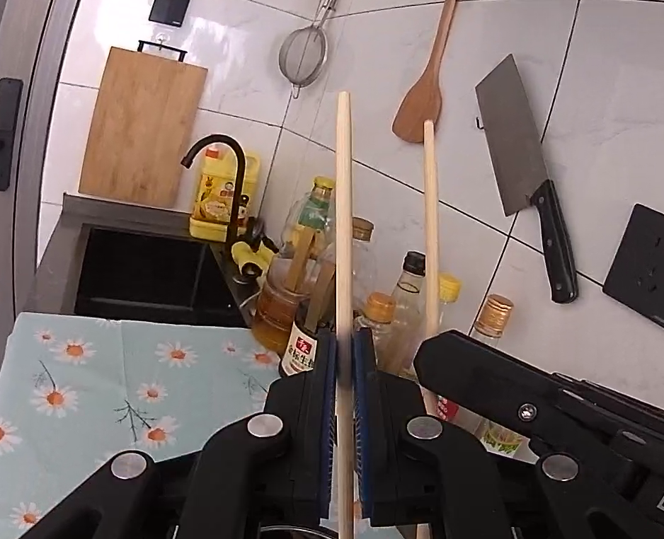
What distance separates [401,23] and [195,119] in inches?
22.69

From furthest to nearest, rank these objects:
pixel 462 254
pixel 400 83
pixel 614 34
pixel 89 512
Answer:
pixel 400 83
pixel 462 254
pixel 614 34
pixel 89 512

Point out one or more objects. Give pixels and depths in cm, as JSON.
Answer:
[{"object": "cleaver", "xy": [523, 170], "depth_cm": 43.8}, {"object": "wooden chopstick", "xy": [344, 213], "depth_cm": 13.1}]

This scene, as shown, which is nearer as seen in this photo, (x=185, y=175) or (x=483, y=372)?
(x=483, y=372)

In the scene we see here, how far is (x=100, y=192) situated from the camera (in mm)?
962

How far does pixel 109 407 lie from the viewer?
0.463 metres

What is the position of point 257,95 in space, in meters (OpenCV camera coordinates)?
(-0.195, -0.443, 1.047)

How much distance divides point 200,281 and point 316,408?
104.9 cm

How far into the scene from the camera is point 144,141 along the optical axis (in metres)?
0.959

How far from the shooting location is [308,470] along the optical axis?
7.5 centimetres

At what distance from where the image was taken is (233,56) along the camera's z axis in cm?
97.7

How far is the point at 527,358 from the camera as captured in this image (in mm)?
434

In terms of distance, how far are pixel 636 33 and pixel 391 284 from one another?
46.5 centimetres

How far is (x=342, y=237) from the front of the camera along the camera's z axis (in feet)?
0.431

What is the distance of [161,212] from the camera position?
1054 mm

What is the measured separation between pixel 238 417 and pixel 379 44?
2.198 ft

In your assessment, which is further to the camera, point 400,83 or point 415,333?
point 400,83

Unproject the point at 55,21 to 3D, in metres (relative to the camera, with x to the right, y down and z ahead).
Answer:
(-0.664, -0.564, 0.755)
